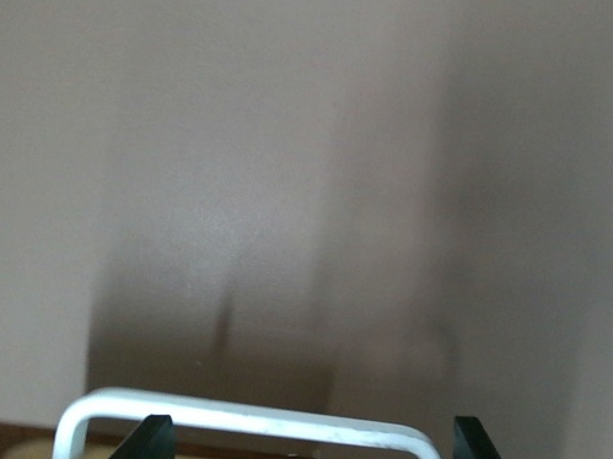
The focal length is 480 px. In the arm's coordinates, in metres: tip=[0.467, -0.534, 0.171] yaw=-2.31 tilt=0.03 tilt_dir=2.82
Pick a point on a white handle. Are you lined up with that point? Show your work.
White handle: pixel (121, 403)
Going straight down, the gripper lands at: (326, 304)
Gap right in the image: about -0.088 m
Gap up in the image: about -0.010 m
Image right, in the arm's axes = (cos(yaw), sin(yaw)) = (cos(-2.31), sin(-2.31)) = (-0.674, -0.739)
Image up, in the arm's axes = (-sin(yaw), cos(yaw)) = (0.739, -0.674)
Move = gap right * image right + gap up * image up = -0.088 * (-0.674, -0.739) + (-0.010) * (0.739, -0.674) = (0.052, 0.072) m
Goal = tip + move = (0.467, -0.534) + (0.052, 0.072) = (0.519, -0.462) m
Distance to move = sqrt(0.052^2 + 0.072^2) = 0.089 m
Lined up (within 0.02 m)? 0.089 >= 0.02, so no
